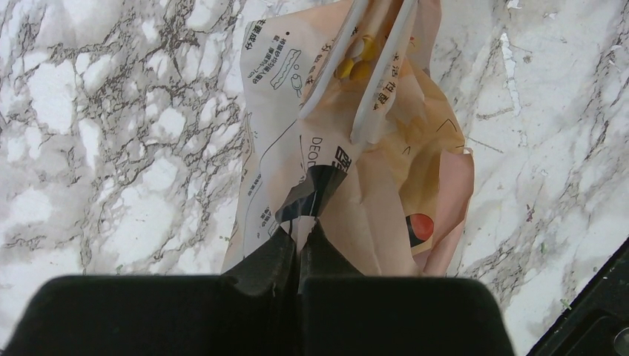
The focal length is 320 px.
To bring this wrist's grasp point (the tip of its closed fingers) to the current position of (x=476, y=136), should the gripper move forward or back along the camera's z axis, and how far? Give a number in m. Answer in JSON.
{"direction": "forward", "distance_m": 0.090}

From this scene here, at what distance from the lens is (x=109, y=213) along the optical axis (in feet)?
0.903

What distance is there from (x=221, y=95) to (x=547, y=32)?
23.7cm

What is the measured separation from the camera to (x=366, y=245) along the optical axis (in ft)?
0.432

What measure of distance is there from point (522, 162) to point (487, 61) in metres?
0.080

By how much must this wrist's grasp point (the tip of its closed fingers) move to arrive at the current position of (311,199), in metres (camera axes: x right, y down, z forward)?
(0.005, -0.013, -0.037)

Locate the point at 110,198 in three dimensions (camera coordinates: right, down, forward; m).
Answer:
(-0.177, 0.014, 0.272)

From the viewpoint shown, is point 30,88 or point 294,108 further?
point 30,88

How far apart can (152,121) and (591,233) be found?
0.359m

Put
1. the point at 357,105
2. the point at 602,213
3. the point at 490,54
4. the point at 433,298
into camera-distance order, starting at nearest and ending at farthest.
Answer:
the point at 433,298 → the point at 357,105 → the point at 490,54 → the point at 602,213

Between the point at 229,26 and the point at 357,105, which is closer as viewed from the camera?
the point at 357,105

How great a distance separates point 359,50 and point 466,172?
0.080m

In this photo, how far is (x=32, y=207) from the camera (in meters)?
0.279

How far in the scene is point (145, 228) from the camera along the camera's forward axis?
276mm

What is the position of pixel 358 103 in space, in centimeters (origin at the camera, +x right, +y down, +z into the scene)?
(1.5, -2.9, 11.9)

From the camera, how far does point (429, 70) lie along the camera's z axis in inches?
9.03

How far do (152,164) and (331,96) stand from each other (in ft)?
0.666

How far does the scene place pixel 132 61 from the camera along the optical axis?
244 mm

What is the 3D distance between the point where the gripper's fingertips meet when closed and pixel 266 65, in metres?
0.077

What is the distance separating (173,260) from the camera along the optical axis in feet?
0.923

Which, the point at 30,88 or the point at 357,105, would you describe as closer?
the point at 357,105

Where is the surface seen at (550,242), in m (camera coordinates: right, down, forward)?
(0.186, 0.049, 0.254)

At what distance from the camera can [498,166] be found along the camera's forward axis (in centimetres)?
24.3

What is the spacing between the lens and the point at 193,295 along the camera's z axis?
0.108ft

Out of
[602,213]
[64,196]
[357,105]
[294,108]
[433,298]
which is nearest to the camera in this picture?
[433,298]

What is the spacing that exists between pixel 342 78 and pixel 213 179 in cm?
17.6

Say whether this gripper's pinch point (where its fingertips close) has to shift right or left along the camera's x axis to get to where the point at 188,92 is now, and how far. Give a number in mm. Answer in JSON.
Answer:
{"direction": "left", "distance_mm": 93}
